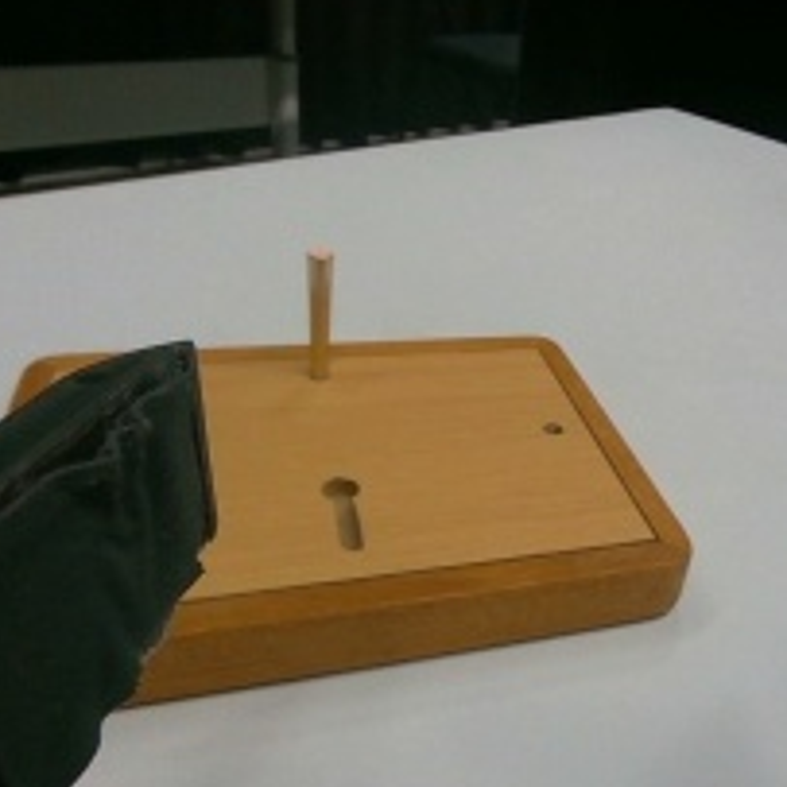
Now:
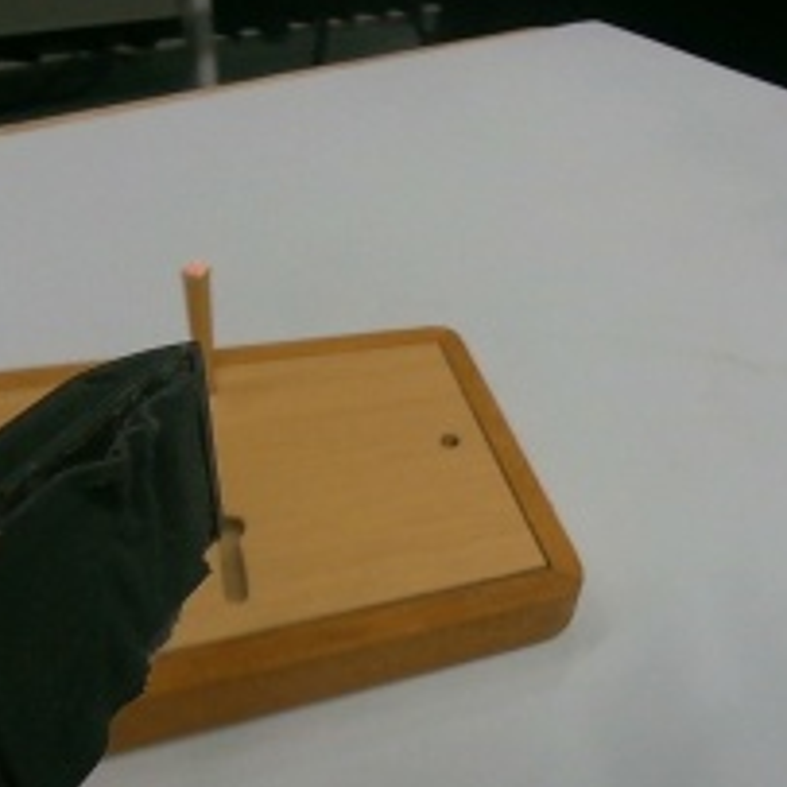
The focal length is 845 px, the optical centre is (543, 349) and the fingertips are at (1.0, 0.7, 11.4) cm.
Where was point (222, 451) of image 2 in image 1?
[338, 427]
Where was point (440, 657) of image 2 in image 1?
[548, 622]
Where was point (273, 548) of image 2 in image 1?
[385, 508]
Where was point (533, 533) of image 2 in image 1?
[639, 509]
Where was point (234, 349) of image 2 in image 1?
[346, 344]
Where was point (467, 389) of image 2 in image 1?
[567, 388]
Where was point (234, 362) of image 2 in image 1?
[345, 354]
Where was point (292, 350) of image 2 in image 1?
[400, 346]
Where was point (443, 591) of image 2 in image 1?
[553, 553]
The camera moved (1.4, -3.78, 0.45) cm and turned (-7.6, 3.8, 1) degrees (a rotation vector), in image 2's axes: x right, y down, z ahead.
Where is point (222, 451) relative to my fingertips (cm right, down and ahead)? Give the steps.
In image 1: (338, 427)
Lens distortion: small
With the camera's turn undone = (338, 427) rotated by (7.6, -3.8, -1) degrees = (279, 319)
Shift in y = 319 − 451 = -132 px
Pixels from centre = 319 − 349 = -30 px
Depth = (focal length × move down − pixels from centre × move ahead) / shift = (845 × (-3.78) − (-30) × 0.45) / (-132) = (-3194.1 − (-13.5)) / (-132) = -3180.6 / (-132) = 24.1 cm
Right of the camera = (x − centre x) × depth / focal length = (222 − 543) × 24.1 / 845 = -9.2 cm
Down from the camera = (y − centre y) × depth / focal length = (451 − 349) × 24.1 / 845 = 2.9 cm
Offset = (right, down, depth) − fingertips = (-9.2, 2.9, 24.1) − (1.0, 0.7, 11.4) = (-10.2, 2.2, 12.7) cm
Would the fingertips close on that exact spot? no
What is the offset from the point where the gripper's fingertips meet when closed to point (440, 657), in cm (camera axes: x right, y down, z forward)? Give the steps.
In image 1: (548, 622)
Lens distortion: small
With the camera's turn undone = (548, 622) rotated by (7.6, -3.8, -1) degrees = (496, 503)
Shift in y = 503 − 657 = -154 px
Pixels from centre = 503 − 349 = 154 px
Depth = (focal length × move down − pixels from centre × move ahead) / shift = (845 × (-3.78) − 154 × 0.45) / (-154) = (-3194.1 − 69.3) / (-154) = -3263.4 / (-154) = 21.2 cm
Right of the camera = (x − centre x) × depth / focal length = (440 − 543) × 21.2 / 845 = -2.6 cm
Down from the camera = (y − centre y) × depth / focal length = (657 − 349) × 21.2 / 845 = 7.7 cm
Offset = (right, down, depth) − fingertips = (-2.6, 7.7, 21.2) − (1.0, 0.7, 11.4) = (-3.6, 7.0, 9.8) cm
Would the fingertips close on that exact spot? no
